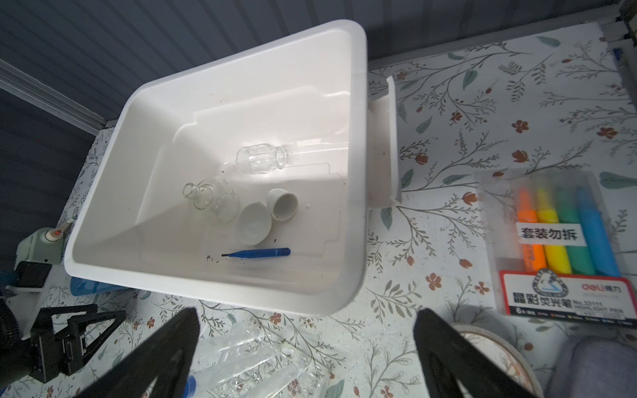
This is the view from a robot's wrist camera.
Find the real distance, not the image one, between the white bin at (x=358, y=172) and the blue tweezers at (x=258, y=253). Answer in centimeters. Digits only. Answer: 24.2
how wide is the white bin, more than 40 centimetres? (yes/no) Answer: no
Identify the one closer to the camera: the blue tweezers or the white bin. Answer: white bin
